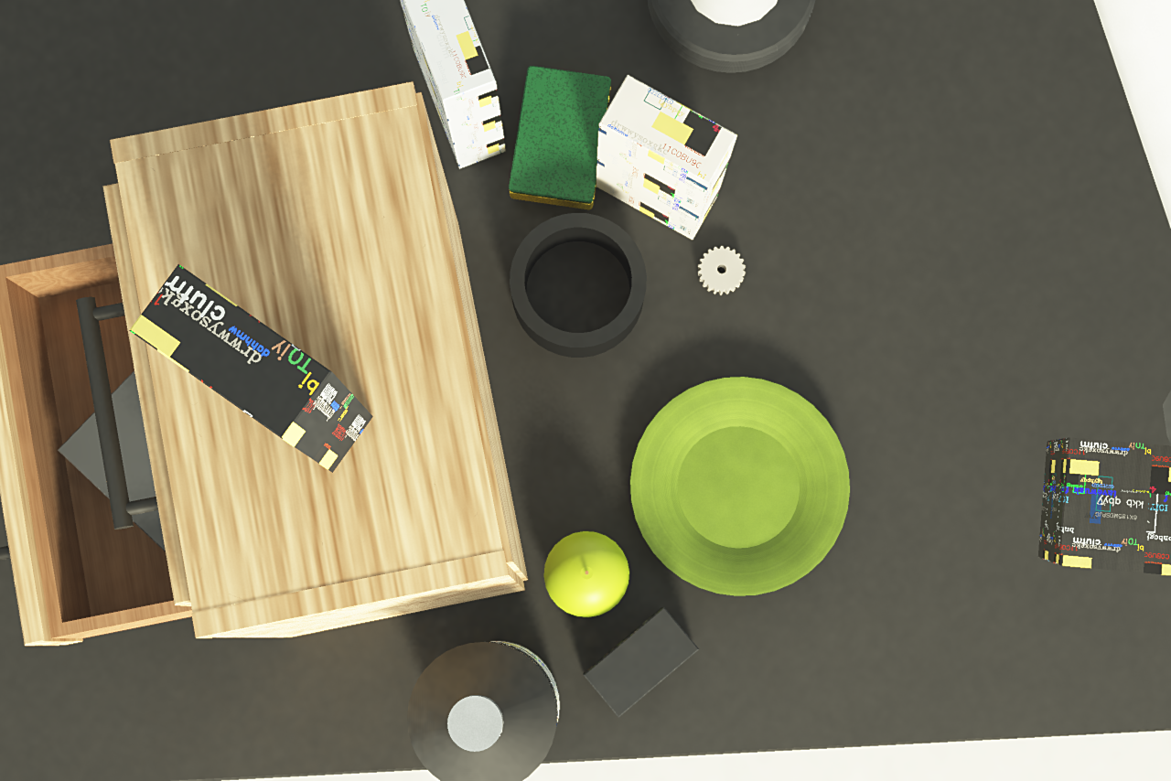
The estimated depth of the surface at (499, 501) from the camera is 3 ft.
Looking at the box near (252, 368) and the gear near (727, 264), the camera sits closer to the box.
The surface at (862, 164) sits deeper in the scene than the surface at (103, 426), by 1 ft.
The camera is separated from the surface at (207, 632) by 3 ft.
Looking through the camera, the surface at (649, 346) is about 5 ft away.
The camera is separated from the surface at (848, 223) by 5 ft.
